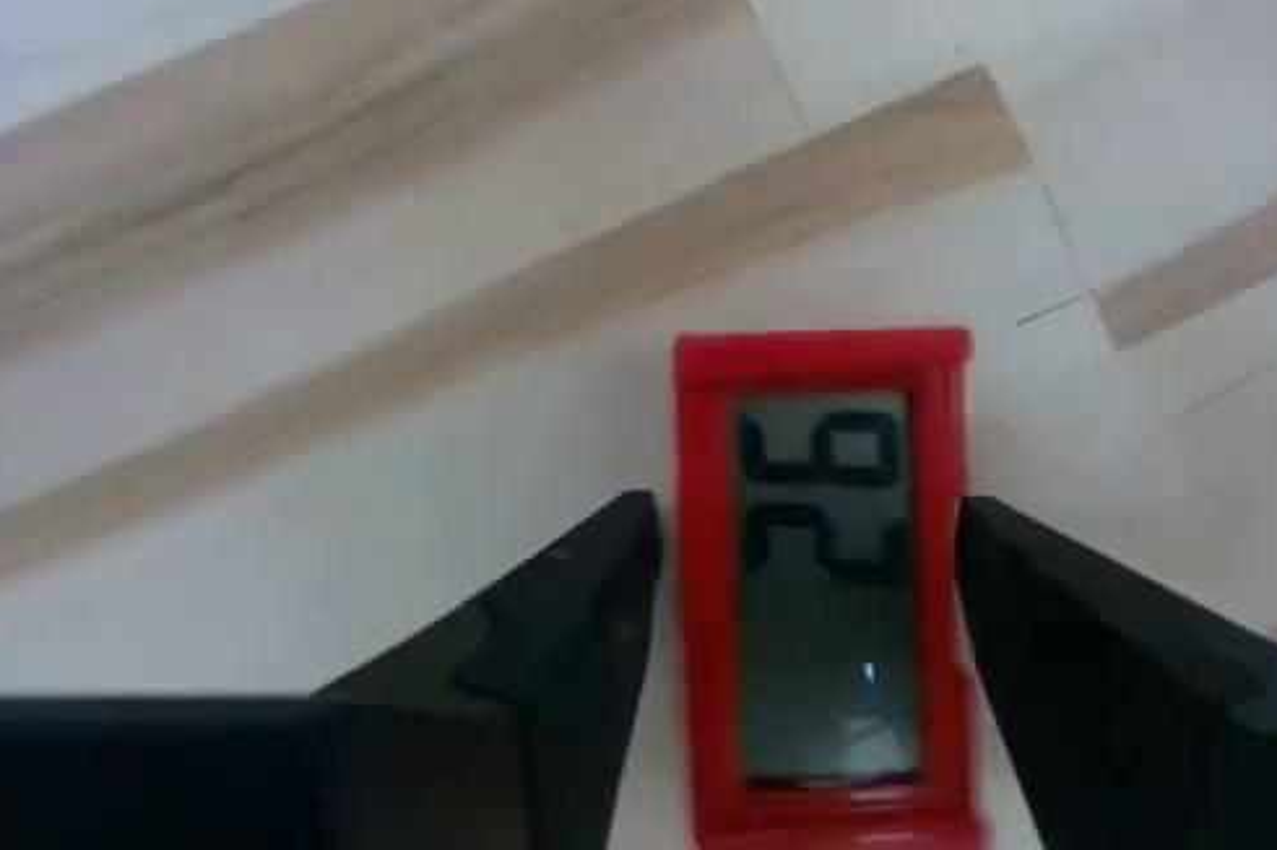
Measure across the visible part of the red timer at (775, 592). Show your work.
True size ≈ 3.3 cm
Edges: (681, 595), (949, 588)
Apparent size = √((949 - 681)² + (595 - 588)²) = 268 px
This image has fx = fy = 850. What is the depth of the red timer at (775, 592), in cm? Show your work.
Depth = focal length × true size / apparent size = 850 × 3.3 / 268 = 10.5 cm
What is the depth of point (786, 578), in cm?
10.5
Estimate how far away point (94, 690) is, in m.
0.10
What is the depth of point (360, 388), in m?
0.11
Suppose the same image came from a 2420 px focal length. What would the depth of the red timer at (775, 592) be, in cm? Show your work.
Depth = focal length × true size / apparent size = 2420 × 3.3 / 268 = 29.8 cm
